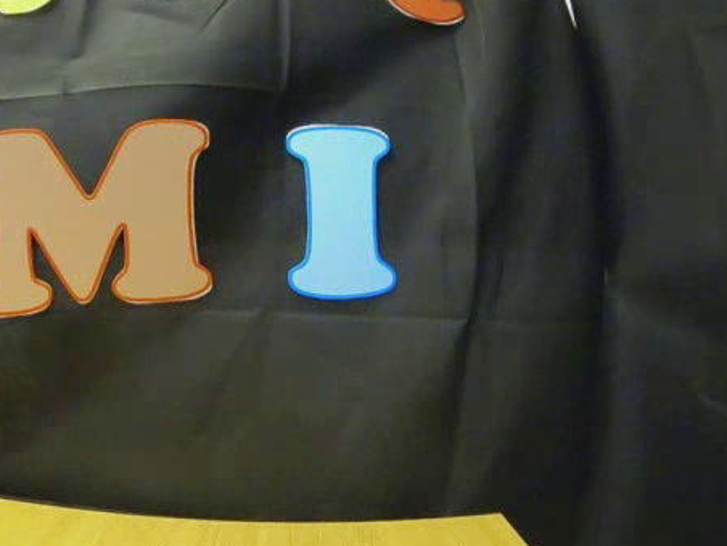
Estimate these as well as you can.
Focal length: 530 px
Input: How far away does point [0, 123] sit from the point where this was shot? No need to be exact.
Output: 68 centimetres
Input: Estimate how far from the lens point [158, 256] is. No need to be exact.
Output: 72 centimetres
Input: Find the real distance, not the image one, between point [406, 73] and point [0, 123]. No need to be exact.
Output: 65 centimetres
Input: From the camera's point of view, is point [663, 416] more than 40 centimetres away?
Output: yes
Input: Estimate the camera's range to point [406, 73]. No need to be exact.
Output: 83 centimetres
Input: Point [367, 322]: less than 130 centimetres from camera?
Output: yes
